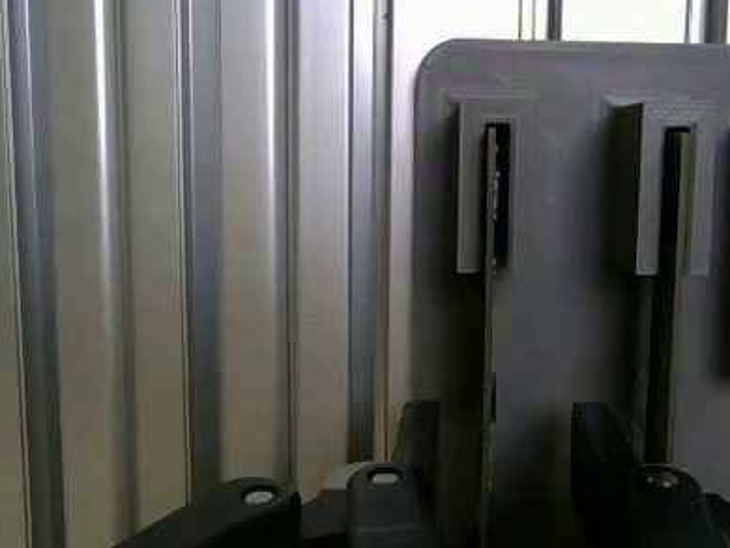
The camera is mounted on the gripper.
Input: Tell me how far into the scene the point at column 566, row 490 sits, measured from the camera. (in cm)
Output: About 17.6 cm
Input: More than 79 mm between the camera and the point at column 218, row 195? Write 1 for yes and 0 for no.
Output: 1
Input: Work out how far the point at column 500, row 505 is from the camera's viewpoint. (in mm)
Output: About 178 mm
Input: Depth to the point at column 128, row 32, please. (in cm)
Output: About 17.8 cm
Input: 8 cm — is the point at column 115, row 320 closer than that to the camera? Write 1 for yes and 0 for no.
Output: 0
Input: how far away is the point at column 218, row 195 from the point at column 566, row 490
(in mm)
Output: About 110 mm
